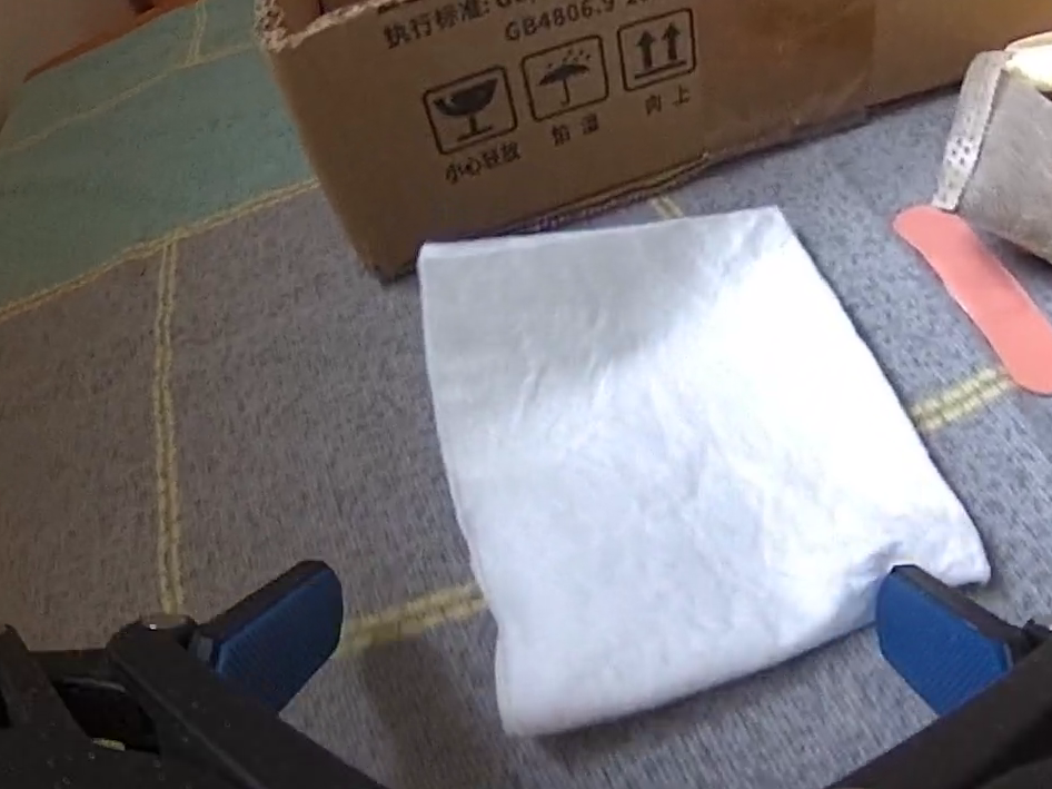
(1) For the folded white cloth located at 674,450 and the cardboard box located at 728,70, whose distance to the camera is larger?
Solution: the cardboard box
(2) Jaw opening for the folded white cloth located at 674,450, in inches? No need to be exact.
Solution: 4 inches
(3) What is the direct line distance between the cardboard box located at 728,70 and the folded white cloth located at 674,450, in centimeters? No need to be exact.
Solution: 10 centimeters
